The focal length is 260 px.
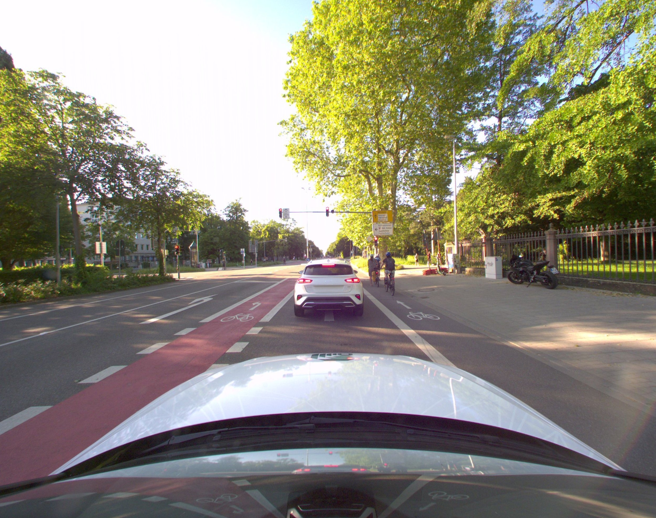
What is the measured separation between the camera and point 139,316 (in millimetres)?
6961

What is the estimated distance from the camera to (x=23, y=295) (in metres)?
11.1

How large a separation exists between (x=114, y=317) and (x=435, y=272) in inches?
639

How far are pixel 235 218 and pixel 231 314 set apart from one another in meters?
60.6

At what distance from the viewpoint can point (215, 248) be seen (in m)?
59.1

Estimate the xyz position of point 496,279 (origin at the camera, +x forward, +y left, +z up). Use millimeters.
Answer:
(11730, -7711, -910)

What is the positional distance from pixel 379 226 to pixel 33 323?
2026 cm

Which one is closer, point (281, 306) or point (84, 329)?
point (84, 329)

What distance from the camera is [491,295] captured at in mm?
8436

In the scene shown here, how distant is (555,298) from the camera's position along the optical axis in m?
7.17

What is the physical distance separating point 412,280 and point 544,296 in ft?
23.7

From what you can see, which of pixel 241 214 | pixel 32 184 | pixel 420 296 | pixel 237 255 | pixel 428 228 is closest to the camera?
pixel 420 296

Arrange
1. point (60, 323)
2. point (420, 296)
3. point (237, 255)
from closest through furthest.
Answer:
1. point (60, 323)
2. point (420, 296)
3. point (237, 255)

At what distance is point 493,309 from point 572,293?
121 inches

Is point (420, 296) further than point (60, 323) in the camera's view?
Yes

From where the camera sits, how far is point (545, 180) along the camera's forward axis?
377 inches

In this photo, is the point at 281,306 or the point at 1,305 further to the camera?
the point at 1,305

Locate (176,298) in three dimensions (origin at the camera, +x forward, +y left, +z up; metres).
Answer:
(10.41, 6.16, -1.56)

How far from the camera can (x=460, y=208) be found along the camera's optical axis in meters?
17.3

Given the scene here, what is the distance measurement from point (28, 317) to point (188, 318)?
554cm

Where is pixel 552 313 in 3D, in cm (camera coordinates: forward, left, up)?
(599, -524, -124)

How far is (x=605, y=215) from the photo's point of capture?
832 inches

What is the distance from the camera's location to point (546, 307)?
6431 mm
